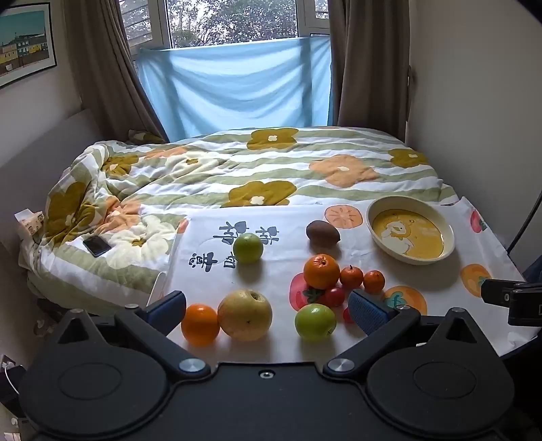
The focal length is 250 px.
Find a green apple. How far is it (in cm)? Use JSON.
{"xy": [315, 319], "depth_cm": 30.7}
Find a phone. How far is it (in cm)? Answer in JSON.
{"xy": [95, 244], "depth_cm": 79.7}
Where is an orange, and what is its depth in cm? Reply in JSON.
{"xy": [200, 326], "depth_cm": 31.0}
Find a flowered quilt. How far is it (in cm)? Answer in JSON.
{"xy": [128, 195], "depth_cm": 103.3}
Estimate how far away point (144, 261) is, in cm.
71.4
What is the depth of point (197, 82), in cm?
143.1
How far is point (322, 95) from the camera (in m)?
1.522
